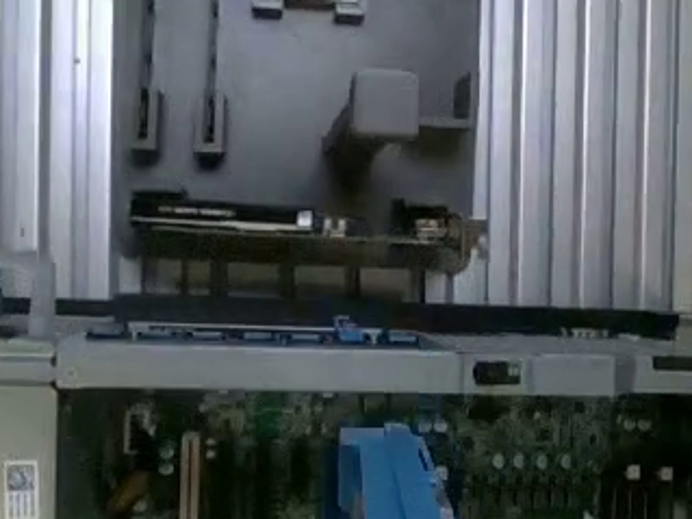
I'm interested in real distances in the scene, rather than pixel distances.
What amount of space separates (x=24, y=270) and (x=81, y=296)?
13.8 cm

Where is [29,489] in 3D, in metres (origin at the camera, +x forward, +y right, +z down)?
(0.322, -0.122, 0.088)

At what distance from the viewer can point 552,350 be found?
0.360 metres

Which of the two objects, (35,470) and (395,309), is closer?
(35,470)

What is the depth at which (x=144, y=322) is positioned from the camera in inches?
18.82

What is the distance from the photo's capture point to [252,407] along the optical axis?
1.577 ft

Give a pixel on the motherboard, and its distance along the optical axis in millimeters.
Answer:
(523, 494), 497 millimeters

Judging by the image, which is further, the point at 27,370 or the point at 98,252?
the point at 98,252

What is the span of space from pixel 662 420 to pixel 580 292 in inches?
3.58

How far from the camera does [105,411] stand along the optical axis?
1.361 feet

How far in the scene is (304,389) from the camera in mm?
333

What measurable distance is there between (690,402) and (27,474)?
1.191ft

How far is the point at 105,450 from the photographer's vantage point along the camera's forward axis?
414 millimetres

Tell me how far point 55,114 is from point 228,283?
0.137 meters

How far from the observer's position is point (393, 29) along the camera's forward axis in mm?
506

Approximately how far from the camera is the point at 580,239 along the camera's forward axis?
0.528 meters

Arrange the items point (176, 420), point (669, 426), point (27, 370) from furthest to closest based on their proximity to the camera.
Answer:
point (669, 426) > point (176, 420) > point (27, 370)

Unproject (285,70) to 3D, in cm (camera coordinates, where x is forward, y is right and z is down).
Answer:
(49.7, -3.5, -10.8)
